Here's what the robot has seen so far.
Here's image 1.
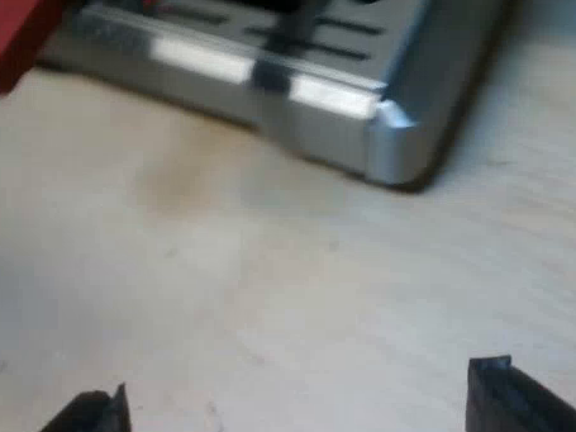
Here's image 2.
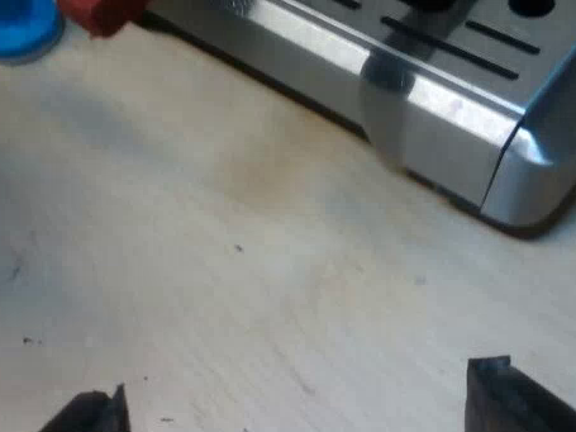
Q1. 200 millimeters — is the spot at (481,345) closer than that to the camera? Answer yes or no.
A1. no

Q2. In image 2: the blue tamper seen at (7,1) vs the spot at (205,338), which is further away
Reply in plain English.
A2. Of the two, the blue tamper seen at (7,1) and the spot at (205,338), the farther is the blue tamper seen at (7,1).

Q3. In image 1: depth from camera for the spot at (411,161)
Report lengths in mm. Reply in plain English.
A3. Seen from the camera, the spot at (411,161) lies at a depth of 373 millimeters.

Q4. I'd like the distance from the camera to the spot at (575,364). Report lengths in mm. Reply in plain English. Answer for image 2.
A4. The camera is separated from the spot at (575,364) by 313 millimeters.

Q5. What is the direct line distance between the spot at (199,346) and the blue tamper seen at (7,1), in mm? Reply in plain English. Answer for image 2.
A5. The blue tamper seen at (7,1) lies at a distance from the spot at (199,346) of about 224 millimeters.

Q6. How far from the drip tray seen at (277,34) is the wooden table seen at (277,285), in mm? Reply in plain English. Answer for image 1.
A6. The straight-line distance between the wooden table seen at (277,285) and the drip tray seen at (277,34) is 125 millimeters.

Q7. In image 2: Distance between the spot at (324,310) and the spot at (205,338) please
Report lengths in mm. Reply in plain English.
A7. The spot at (324,310) and the spot at (205,338) are 54 millimeters apart.

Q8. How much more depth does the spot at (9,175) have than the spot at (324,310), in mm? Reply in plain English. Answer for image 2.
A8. Taking the spot at (324,310) as the reference, the spot at (9,175) is farther away by 64 millimeters.

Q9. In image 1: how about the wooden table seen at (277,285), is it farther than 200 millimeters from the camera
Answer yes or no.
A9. yes

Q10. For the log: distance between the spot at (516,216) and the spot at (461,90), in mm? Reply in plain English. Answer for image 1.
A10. Between the spot at (516,216) and the spot at (461,90), the distance is 68 millimeters.

